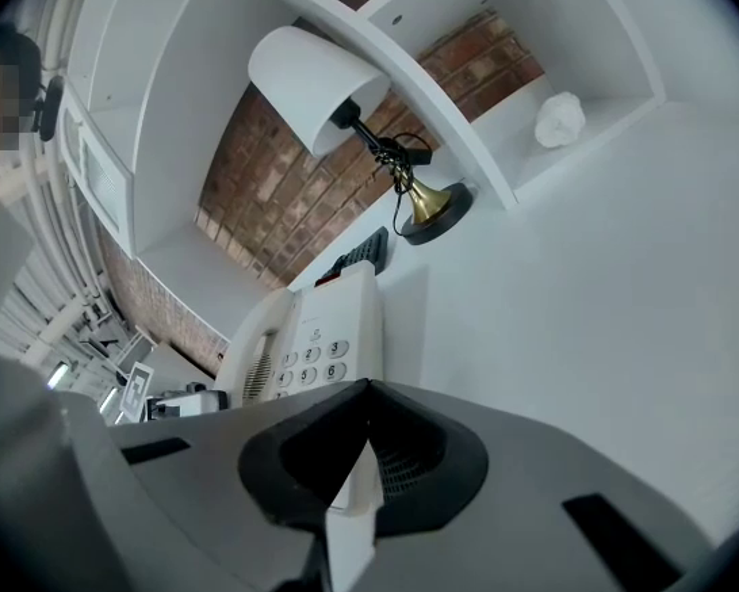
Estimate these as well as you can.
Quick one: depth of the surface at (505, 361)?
11.6 centimeters

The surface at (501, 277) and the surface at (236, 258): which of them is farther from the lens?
The surface at (236, 258)

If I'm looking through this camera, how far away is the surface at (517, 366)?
10.8 centimeters

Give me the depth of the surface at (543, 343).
10.3 centimeters

